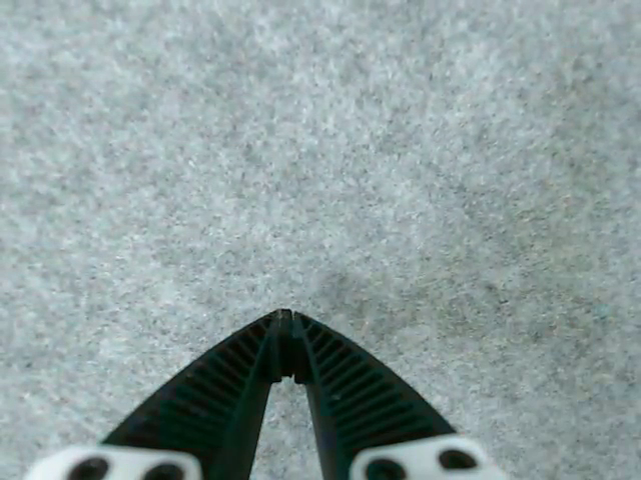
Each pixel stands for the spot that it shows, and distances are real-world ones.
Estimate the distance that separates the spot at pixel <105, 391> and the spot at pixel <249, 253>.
That's roughly 71 mm.

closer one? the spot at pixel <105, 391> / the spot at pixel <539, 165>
The spot at pixel <539, 165> is nearer.

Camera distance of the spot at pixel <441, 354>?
I'd estimate 153 mm.

